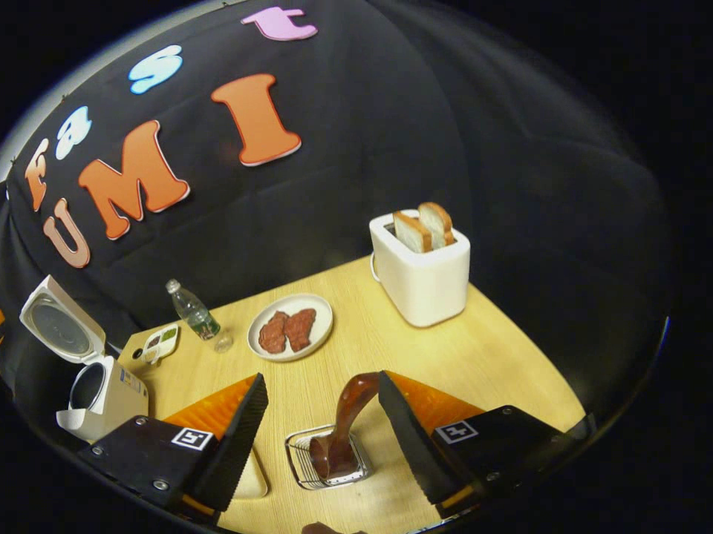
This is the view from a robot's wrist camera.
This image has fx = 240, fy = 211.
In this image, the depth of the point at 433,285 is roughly 33.5cm.
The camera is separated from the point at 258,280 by 66.6cm.
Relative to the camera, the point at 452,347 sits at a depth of 34.5cm.
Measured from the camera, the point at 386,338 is 40.6cm away.
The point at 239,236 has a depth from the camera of 57.9cm.
